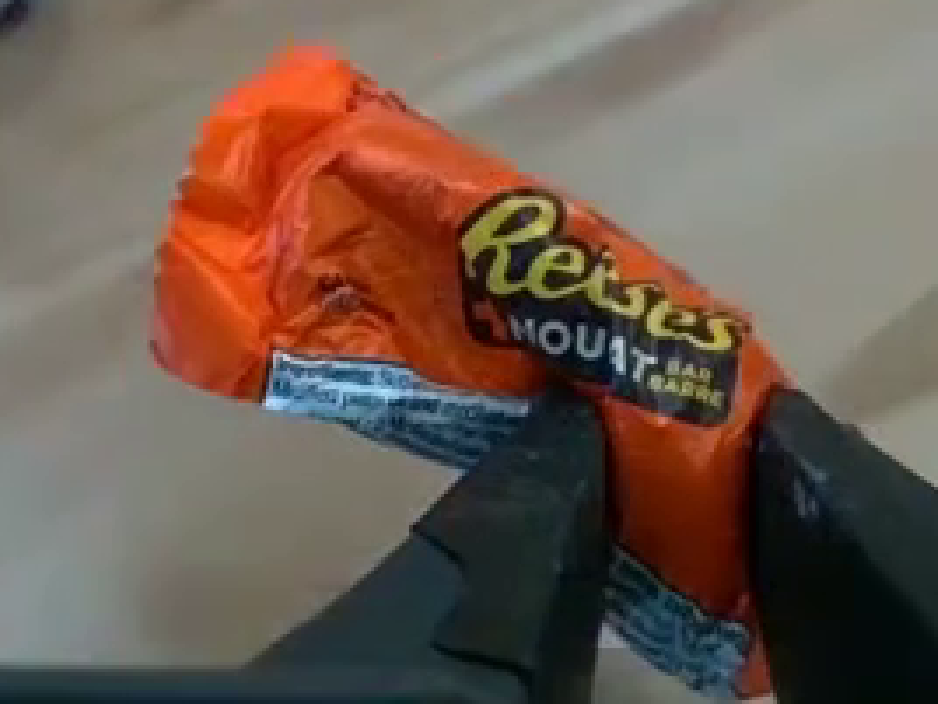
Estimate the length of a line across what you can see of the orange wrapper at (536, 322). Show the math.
Physical size ≈ 2.7 cm
Edge pixels: (451, 465), (601, 216)
Size in the image = √((601 - 451)² + (465 - 216)²) = 291 px
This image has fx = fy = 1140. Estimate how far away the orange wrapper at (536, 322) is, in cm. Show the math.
Depth = focal length · physical size / size in the image = 1140 · 2.7 / 291 = 10.6 cm
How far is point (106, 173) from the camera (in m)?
0.24
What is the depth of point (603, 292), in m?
0.10
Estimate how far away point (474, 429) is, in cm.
10.3
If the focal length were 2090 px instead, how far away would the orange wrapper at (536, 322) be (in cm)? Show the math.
Depth = focal length · physical size / size in the image = 2090 · 2.7 / 291 = 19.4 cm
